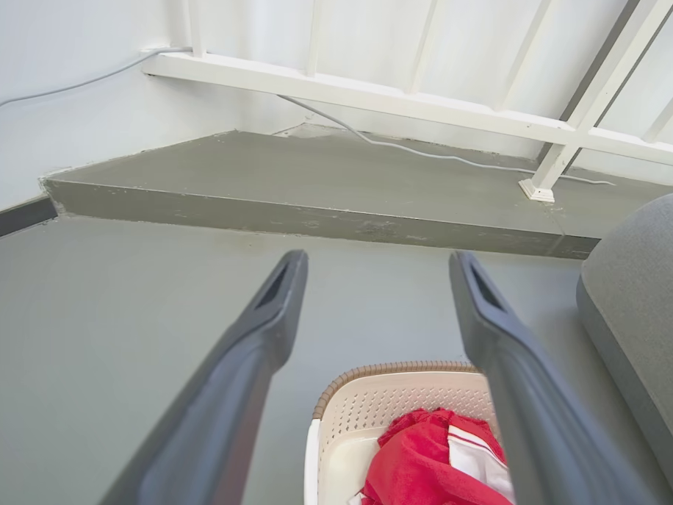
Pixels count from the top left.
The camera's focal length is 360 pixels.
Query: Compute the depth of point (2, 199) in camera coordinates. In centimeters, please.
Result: 57
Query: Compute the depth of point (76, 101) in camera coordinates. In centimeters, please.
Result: 55
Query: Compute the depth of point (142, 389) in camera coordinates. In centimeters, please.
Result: 47
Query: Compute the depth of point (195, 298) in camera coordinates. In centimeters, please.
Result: 58
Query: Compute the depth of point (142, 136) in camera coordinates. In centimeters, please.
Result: 67
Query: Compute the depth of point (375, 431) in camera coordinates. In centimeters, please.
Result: 47
